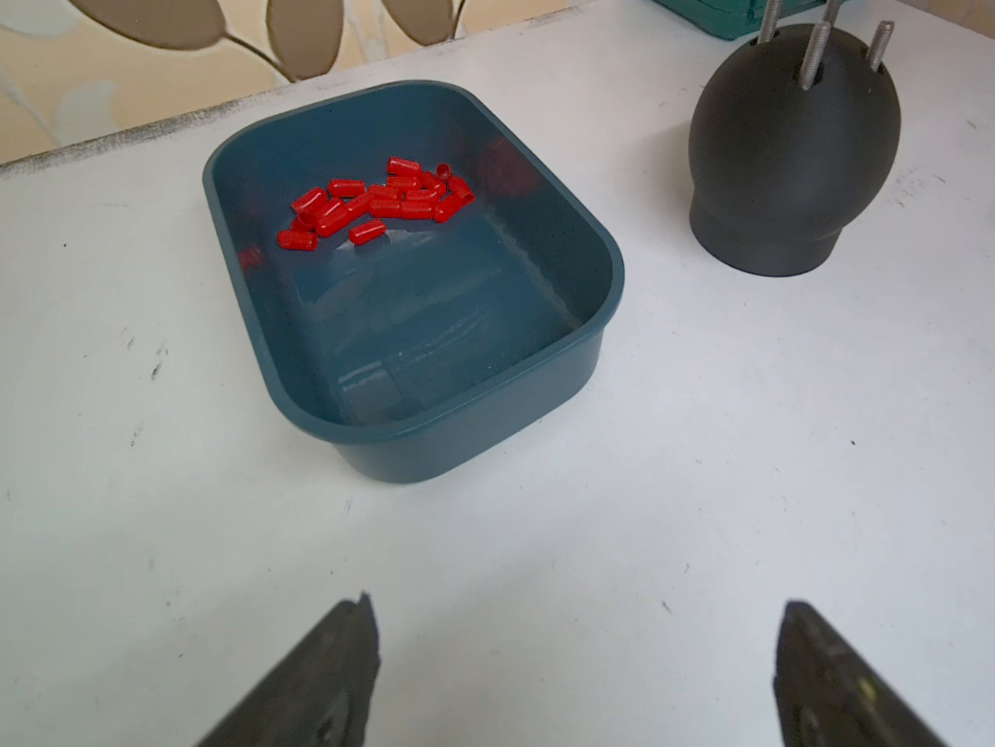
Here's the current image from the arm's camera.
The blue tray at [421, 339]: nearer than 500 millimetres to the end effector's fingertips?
yes

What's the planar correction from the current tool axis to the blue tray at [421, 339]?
left 89 millimetres; down 54 millimetres

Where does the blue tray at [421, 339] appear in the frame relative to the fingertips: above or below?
above

